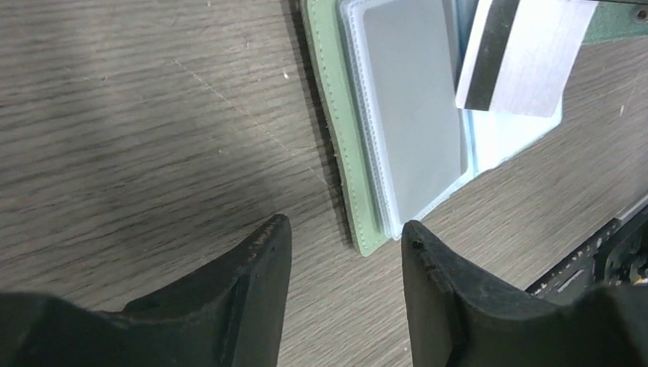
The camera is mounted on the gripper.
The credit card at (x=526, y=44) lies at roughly 17.8 cm from the camera.
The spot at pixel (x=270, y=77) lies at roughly 14.0 cm from the camera.
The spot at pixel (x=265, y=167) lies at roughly 14.7 cm from the camera.
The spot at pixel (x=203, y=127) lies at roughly 13.2 cm from the camera.
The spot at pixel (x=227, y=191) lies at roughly 14.2 cm from the camera.
